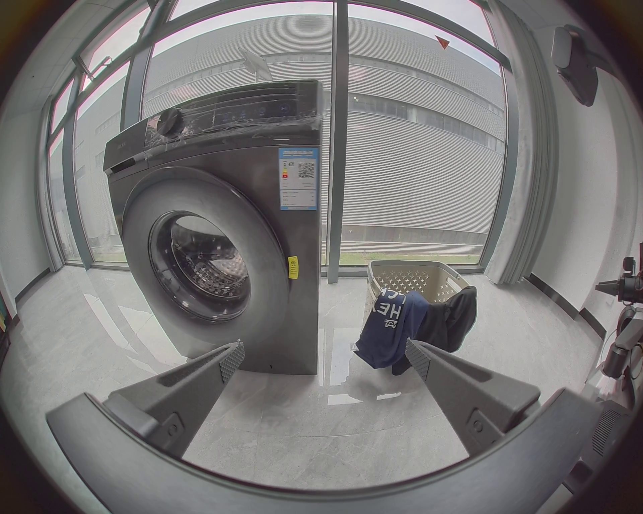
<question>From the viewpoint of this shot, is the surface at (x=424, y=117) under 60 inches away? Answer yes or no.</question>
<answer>yes</answer>
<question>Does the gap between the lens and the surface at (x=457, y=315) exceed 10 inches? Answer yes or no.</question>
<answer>yes</answer>
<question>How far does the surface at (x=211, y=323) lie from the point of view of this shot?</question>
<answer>~17.4 inches</answer>
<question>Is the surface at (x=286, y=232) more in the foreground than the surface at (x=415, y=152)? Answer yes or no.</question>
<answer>yes</answer>
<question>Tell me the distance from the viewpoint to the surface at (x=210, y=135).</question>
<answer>~9.3 inches</answer>
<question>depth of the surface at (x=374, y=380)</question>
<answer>~22.2 inches</answer>
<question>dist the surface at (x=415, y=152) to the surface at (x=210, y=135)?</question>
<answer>~46.4 inches</answer>
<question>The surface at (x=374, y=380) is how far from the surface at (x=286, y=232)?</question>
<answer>~24.7 inches</answer>
